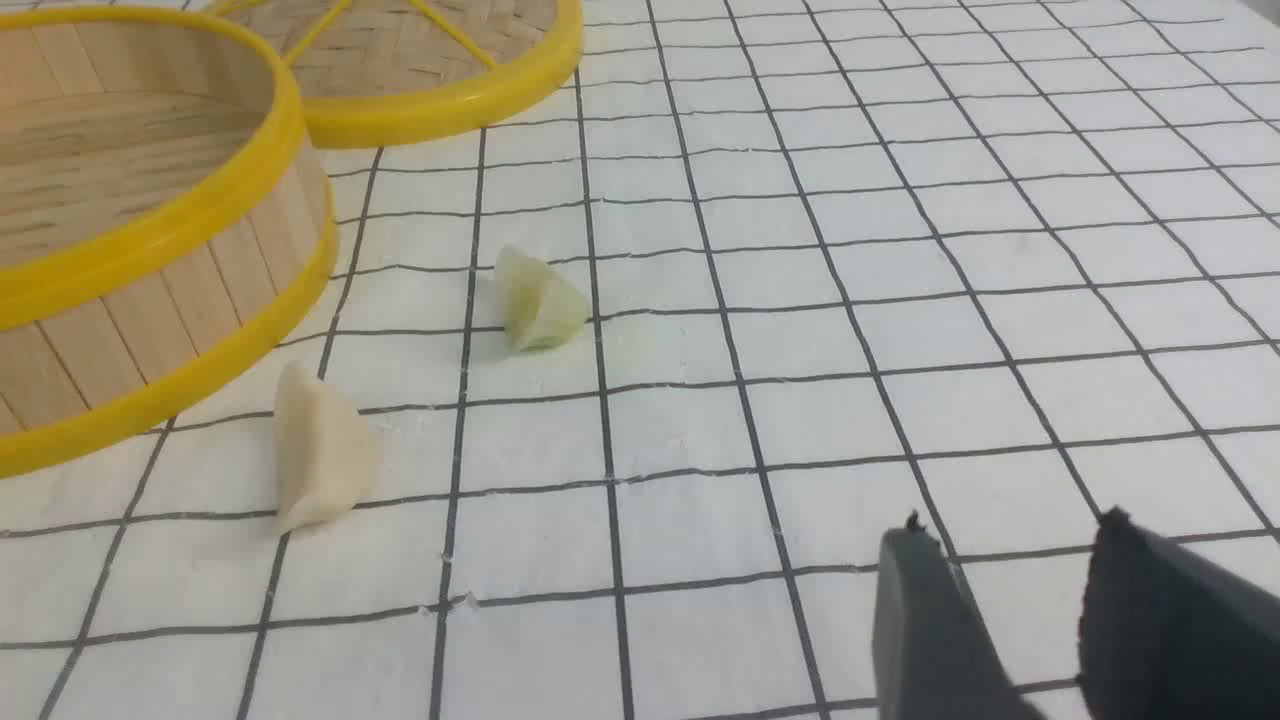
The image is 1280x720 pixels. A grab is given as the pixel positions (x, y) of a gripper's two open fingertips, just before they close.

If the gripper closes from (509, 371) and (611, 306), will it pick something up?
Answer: Yes

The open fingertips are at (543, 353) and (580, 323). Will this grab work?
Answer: No

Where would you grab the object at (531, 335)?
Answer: [[472, 280], [609, 335]]

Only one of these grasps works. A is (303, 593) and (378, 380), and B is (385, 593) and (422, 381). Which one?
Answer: A

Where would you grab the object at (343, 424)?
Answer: [[239, 478], [408, 450]]

